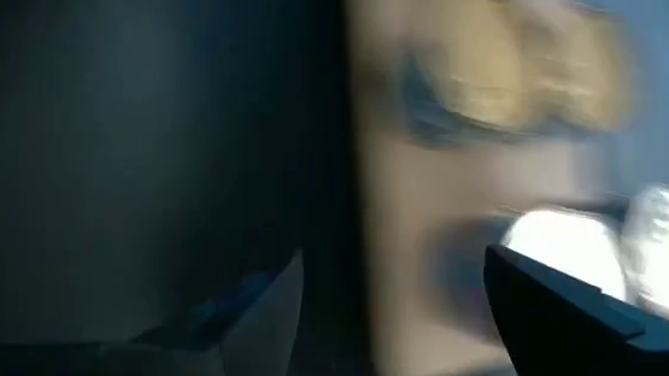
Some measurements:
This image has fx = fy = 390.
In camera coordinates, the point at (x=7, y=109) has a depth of 9 in.
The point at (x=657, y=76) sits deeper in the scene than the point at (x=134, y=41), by 7 in.
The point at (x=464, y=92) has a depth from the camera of 8 in.
